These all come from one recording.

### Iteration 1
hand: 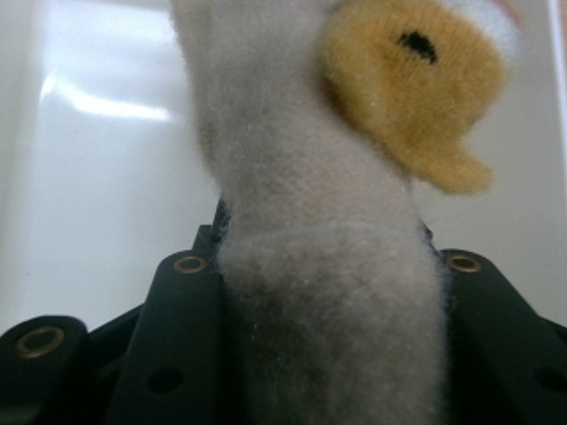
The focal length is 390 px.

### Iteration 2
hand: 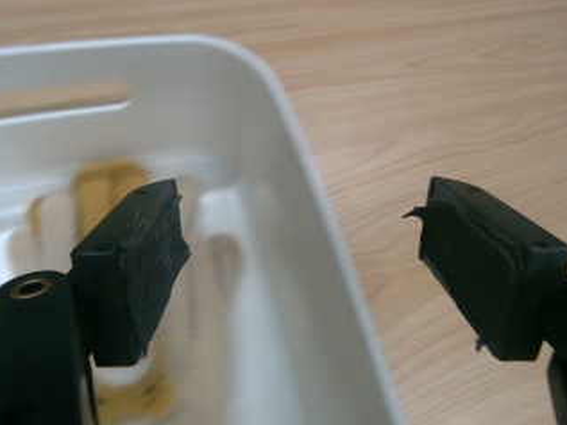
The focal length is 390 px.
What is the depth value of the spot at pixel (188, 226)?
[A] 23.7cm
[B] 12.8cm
A
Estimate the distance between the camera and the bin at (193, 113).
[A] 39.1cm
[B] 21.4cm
B
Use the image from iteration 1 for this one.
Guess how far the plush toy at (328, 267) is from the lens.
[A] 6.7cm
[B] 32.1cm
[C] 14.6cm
A
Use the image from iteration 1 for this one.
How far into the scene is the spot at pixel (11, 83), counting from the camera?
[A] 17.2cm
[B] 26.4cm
A
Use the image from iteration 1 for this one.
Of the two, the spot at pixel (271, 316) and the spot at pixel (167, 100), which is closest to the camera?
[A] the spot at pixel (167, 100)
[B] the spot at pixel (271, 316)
B
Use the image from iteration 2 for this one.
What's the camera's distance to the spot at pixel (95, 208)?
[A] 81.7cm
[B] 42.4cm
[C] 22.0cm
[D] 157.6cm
C
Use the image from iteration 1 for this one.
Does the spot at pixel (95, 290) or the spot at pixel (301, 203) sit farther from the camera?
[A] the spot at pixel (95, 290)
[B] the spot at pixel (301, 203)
A
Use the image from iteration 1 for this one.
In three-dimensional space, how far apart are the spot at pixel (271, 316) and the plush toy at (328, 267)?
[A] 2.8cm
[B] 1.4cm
B
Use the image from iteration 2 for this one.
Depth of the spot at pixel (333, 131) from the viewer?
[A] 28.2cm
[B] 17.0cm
A
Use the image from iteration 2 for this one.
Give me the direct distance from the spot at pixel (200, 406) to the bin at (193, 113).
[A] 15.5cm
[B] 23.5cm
A
